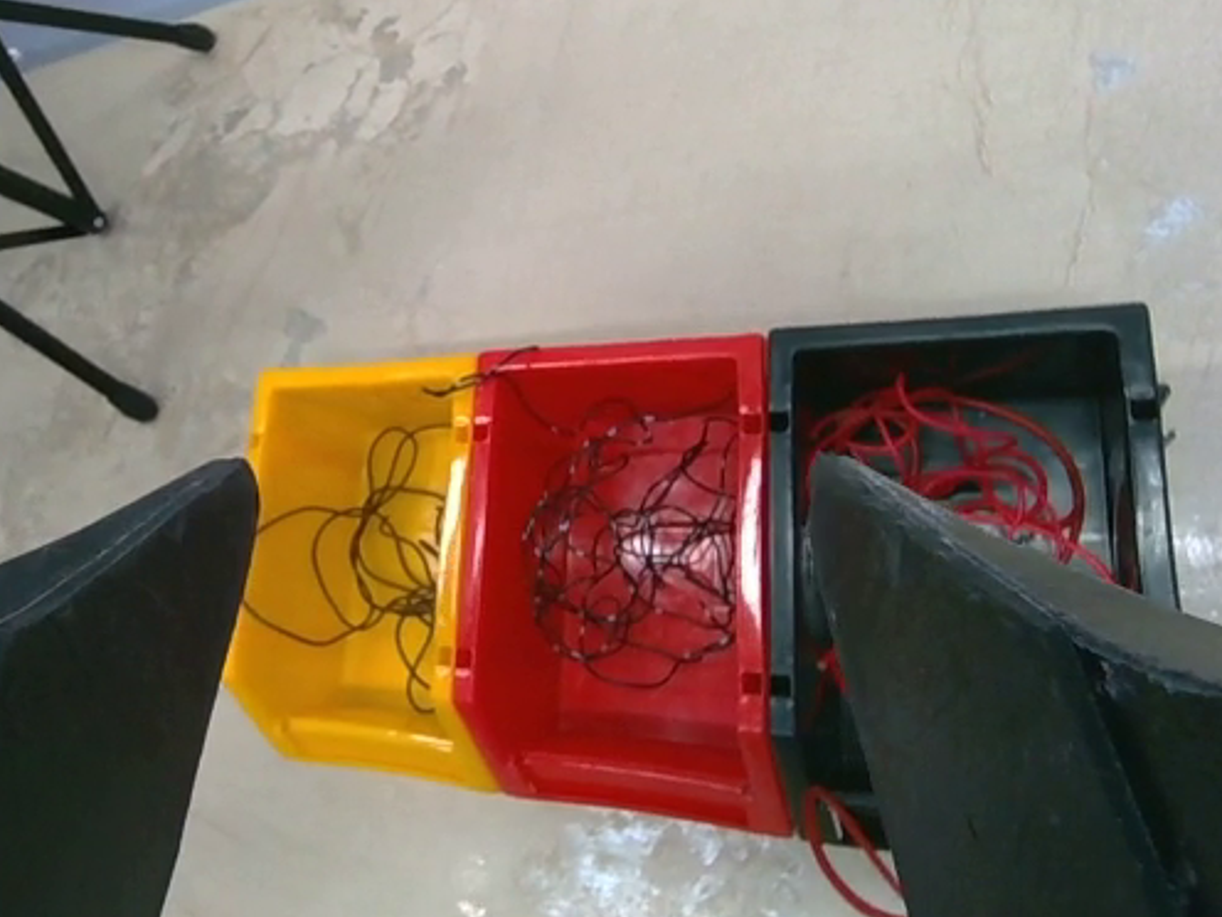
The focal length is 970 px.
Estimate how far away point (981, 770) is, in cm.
9.2
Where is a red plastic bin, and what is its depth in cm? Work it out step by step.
Position in the image: (681, 748)
Edges: (600, 346), (626, 807)
Size in the image = √((626 − 600)² + (807 − 346)²) = 462 px
True size ≈ 17.9 cm
Distance = focal length × true size / size in the image = 970 × 17.9 / 462 = 37.6 cm
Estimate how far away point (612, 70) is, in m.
0.508
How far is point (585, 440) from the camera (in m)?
0.448
